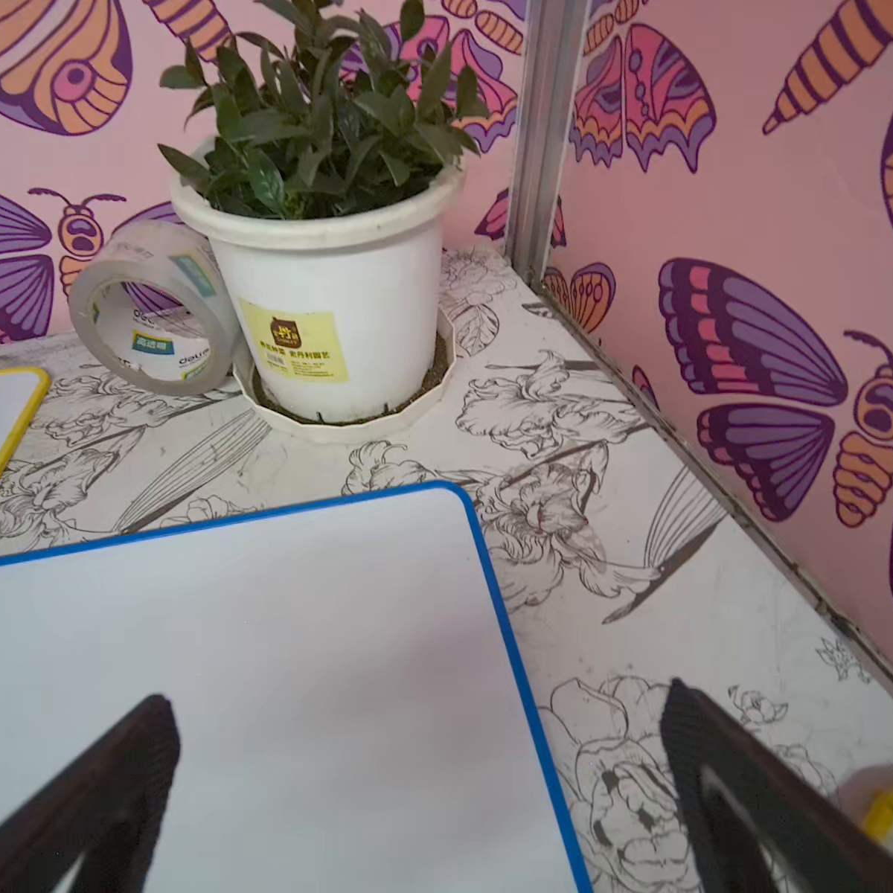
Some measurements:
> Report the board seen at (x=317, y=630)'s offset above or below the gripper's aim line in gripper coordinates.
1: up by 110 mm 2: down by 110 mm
2
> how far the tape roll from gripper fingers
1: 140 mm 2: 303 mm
2
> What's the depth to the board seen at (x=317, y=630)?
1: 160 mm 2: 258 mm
2
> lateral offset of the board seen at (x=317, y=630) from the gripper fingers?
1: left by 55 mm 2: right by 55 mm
1
